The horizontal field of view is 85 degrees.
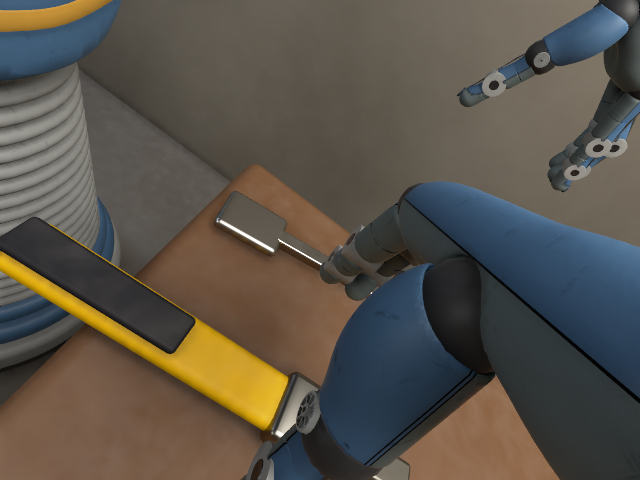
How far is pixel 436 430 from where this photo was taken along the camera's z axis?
1.491 ft

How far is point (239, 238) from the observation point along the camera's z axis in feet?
1.454

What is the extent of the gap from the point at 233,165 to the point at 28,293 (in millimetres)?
955

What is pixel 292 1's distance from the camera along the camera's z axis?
1.080 m

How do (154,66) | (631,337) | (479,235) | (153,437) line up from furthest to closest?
1. (154,66)
2. (153,437)
3. (479,235)
4. (631,337)

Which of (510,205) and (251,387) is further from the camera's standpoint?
(251,387)

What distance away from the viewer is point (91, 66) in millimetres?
1471

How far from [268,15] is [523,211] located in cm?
125.9

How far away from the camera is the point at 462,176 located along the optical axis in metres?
1.248

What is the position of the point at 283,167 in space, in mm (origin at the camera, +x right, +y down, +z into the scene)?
(-154, -307, 1473)

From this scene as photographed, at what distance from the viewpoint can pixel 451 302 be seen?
10.7cm

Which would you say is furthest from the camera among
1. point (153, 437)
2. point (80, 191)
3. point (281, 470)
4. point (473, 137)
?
point (473, 137)

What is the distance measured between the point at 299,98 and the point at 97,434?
3.929 feet

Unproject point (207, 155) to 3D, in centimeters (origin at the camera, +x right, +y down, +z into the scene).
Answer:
(-50.6, -38.0, 156.6)

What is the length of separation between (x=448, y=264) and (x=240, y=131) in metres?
1.438

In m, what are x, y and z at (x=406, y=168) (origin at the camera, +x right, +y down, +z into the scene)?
(0.323, -0.267, 1.298)

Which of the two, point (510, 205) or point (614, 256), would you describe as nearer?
point (614, 256)

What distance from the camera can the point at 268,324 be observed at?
1.340 ft

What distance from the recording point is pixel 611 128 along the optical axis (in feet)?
1.413

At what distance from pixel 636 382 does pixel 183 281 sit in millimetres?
381

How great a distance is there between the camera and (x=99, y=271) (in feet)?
1.012

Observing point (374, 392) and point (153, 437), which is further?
point (153, 437)

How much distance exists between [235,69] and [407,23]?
621 mm
